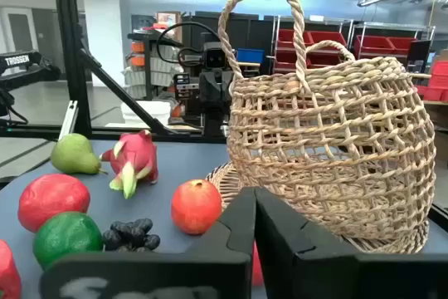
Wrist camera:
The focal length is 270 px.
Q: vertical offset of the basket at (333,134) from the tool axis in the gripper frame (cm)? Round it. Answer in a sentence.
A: Shift 3 cm down.
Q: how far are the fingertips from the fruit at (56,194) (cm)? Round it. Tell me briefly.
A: Approximately 32 cm.
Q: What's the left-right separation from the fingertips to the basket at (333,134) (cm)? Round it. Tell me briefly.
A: Just about 11 cm right.
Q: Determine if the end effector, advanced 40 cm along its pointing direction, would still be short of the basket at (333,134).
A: no
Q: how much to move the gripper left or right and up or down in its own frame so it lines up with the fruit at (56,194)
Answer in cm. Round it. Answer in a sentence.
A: You'd move 23 cm left and 11 cm down.
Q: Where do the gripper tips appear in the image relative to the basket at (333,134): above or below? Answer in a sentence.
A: The gripper tips appear below the basket at (333,134) in the image.
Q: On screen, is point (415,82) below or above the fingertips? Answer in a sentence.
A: In the photo, point (415,82) is above the fingertips.
